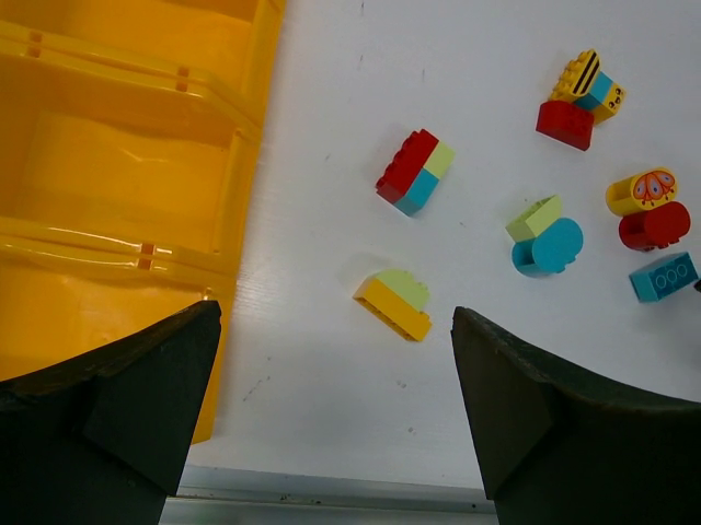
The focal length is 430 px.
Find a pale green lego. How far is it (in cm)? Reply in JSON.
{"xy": [539, 218], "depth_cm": 40.0}
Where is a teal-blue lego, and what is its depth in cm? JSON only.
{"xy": [665, 276], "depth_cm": 44.2}
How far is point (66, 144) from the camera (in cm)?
33.1
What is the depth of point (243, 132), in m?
0.325
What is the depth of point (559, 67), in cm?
46.8
